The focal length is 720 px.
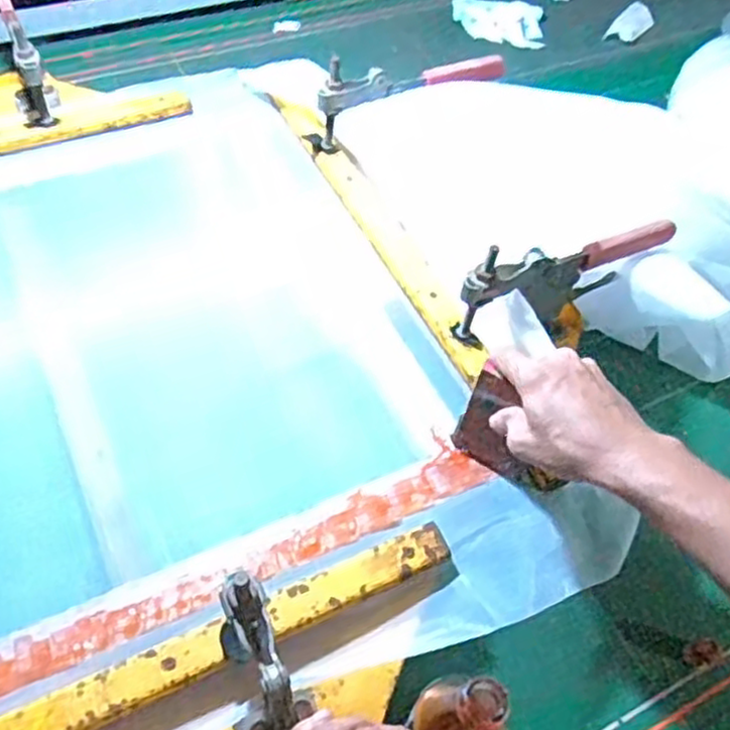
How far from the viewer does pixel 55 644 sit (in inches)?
19.13

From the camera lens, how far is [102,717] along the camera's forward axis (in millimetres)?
450

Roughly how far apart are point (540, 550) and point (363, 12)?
903 millimetres

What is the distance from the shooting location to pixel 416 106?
0.753m

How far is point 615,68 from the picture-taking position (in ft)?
3.480

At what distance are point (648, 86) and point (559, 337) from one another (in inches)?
23.11

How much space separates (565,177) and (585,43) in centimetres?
51.0

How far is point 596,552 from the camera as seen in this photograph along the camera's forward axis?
0.561m

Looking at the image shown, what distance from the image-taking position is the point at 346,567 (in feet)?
1.703

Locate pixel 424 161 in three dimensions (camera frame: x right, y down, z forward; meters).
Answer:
(0.063, -0.214, 0.756)

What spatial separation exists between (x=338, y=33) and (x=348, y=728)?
96.1 cm

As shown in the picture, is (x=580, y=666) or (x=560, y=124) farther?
(x=560, y=124)

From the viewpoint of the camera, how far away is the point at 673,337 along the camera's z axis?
2.348ft

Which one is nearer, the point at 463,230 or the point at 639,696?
the point at 639,696

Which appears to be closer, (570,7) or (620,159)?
(620,159)

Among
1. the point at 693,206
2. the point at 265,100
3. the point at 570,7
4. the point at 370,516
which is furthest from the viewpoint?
the point at 570,7

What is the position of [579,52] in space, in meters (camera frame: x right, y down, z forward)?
(0.322, -0.470, 1.079)

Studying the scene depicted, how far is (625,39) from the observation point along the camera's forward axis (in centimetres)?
108.9

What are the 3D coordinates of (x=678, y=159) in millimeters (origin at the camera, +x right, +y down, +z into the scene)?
(301, -197, 689)

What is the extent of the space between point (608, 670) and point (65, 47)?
99.4cm

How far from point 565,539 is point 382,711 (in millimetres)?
189

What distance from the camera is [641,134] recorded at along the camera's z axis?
69.0cm

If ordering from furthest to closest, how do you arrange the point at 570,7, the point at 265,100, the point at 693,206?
1. the point at 570,7
2. the point at 265,100
3. the point at 693,206
